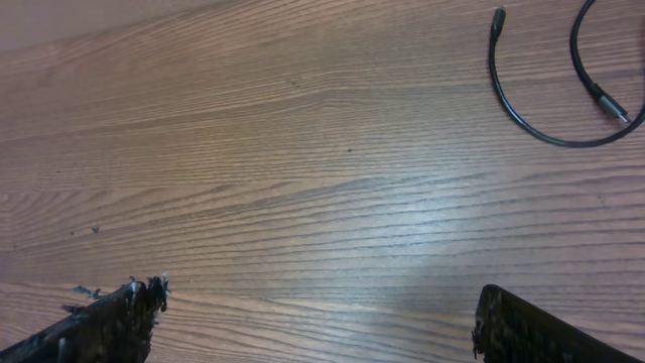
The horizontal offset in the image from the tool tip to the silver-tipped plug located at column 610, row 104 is 24 cm right.
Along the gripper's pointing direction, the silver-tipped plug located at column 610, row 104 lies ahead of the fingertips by 20 cm.
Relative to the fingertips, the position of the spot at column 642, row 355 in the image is lower.
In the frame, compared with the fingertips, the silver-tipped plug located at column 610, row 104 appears higher.
